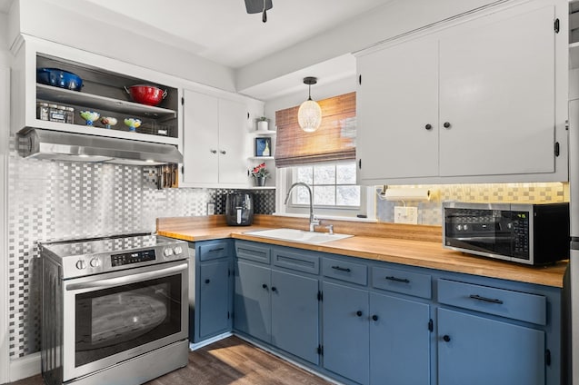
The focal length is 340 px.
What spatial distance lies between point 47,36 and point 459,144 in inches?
105

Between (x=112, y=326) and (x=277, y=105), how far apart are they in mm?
2466

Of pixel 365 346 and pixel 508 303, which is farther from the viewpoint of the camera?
pixel 365 346

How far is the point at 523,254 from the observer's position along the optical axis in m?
1.59

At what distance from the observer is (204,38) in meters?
2.77

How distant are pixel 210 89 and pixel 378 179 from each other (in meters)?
1.82

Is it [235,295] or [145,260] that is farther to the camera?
[235,295]

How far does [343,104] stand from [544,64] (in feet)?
4.88

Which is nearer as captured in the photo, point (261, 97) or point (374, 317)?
point (374, 317)

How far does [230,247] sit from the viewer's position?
9.69ft

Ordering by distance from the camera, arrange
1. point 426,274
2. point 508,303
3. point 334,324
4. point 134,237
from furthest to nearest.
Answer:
point 134,237, point 334,324, point 426,274, point 508,303

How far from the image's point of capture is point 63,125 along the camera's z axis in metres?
2.30

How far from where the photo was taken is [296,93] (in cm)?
341

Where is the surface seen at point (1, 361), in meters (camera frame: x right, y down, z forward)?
(-1.93, 1.13, 2.30)

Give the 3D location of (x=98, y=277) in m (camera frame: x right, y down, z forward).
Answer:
(-1.18, 0.53, 2.13)

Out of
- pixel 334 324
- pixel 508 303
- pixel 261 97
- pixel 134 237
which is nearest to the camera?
pixel 508 303

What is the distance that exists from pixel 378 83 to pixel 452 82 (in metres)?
0.49

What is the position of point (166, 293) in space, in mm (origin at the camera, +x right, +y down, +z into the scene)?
(-884, 730, 2479)

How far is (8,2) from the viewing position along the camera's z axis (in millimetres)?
2245

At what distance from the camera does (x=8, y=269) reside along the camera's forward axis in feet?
7.70

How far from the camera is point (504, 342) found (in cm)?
155

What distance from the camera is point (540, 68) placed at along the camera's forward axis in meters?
1.74

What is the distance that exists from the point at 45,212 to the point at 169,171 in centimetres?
94
